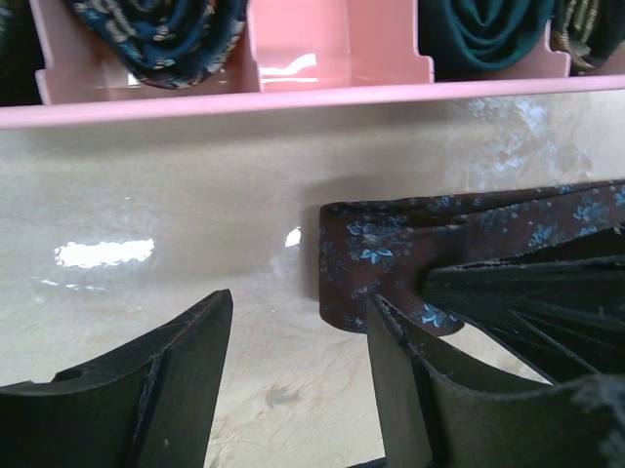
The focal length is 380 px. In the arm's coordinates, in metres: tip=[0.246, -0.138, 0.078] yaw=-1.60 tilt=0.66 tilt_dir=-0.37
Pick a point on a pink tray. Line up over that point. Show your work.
Pink tray: pixel (305, 53)
Where the gripper would land: (271, 253)
Offset right in the picture ≈ 0.018 m
Offset up in the picture ≈ 0.105 m
Picture right, in the arm's axes = (cos(yaw), sin(yaw)) = (cos(-1.60), sin(-1.60)) = (-0.029, -1.000)
Picture up, in the arm's axes = (-sin(yaw), cos(yaw)) = (1.000, -0.029)
Move = offset right × picture right + offset up × picture up = 0.018 × (-0.029, -1.000) + 0.105 × (1.000, -0.029) = (0.104, -0.021) m
New position = tip + move = (0.246, -0.138) + (0.104, -0.021) = (0.350, -0.159) m
Length of the move = √(0.104² + (-0.021)²) = 0.106 m
Already lined up (within 0.02 m)? 0.106 ≥ 0.02, so no
